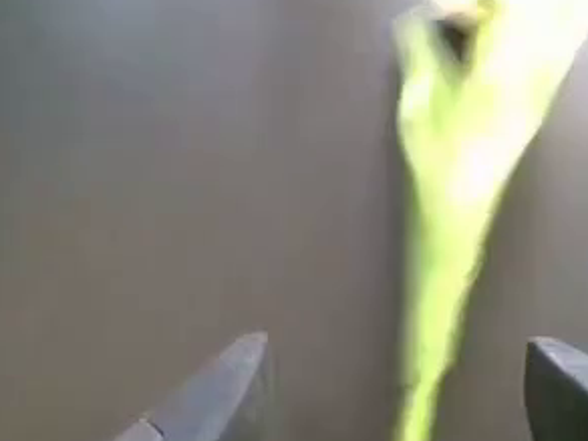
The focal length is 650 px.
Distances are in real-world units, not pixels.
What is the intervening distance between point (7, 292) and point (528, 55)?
0.14m

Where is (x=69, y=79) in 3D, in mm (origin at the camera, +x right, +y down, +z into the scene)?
(-58, -37, 181)

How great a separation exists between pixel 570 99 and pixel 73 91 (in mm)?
129

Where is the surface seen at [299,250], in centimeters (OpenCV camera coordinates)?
(0.2, 0.7, 15.2)

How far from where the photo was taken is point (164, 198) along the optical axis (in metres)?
0.16

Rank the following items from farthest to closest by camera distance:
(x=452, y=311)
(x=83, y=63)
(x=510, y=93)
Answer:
(x=83, y=63) → (x=510, y=93) → (x=452, y=311)

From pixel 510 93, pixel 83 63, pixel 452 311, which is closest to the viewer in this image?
pixel 452 311

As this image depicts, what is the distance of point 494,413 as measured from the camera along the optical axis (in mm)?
131

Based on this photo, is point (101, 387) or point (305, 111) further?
point (305, 111)

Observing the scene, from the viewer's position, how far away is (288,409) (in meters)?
0.14

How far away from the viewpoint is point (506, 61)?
161mm

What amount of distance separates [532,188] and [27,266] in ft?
0.39

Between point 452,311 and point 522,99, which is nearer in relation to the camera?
point 452,311

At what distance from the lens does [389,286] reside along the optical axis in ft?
0.48

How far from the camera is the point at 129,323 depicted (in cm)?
14.8

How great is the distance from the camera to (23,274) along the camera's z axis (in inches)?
6.14

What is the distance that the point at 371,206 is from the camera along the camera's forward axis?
155mm

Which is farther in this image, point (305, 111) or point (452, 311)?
point (305, 111)

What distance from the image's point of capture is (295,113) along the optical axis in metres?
0.17

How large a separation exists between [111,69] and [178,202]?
0.05 metres

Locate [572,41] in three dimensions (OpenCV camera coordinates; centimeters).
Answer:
(7.5, -4.8, 17.1)

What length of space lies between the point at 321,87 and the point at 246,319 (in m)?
0.07

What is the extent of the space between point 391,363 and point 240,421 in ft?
0.19
